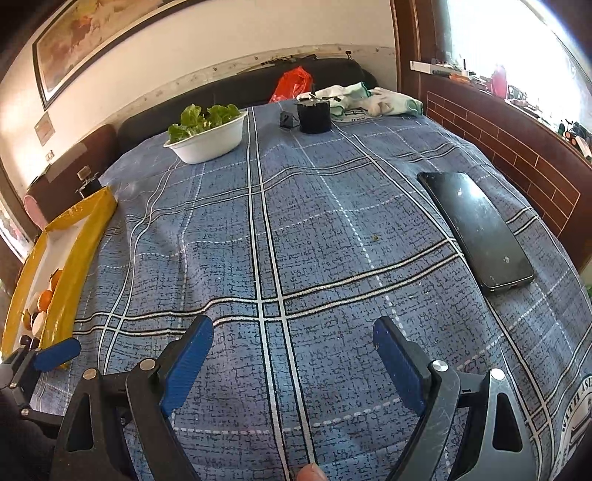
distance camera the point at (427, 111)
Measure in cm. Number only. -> 92.7
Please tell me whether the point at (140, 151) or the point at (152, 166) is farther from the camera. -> point at (140, 151)
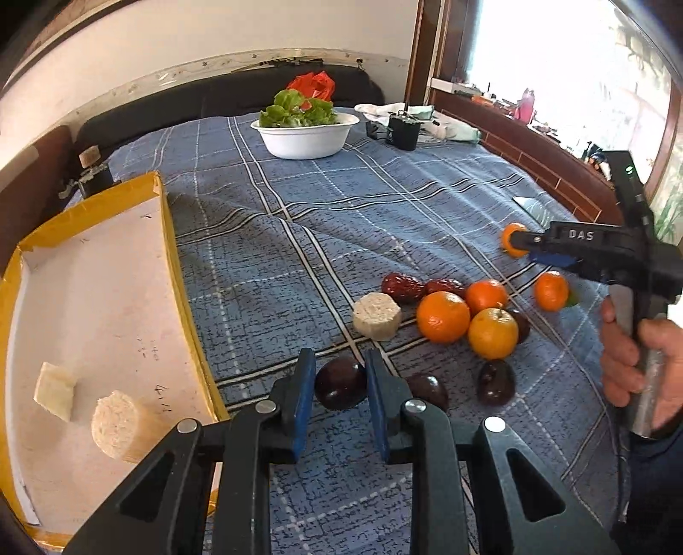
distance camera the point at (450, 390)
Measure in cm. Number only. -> 14.3
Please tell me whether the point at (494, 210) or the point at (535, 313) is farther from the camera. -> point at (494, 210)
